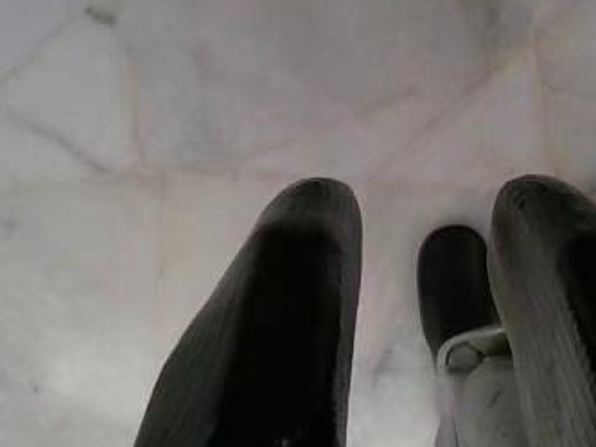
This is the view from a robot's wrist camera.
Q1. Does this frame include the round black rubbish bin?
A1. no

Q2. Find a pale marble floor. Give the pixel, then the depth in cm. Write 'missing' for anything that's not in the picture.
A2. column 27, row 97, 71 cm

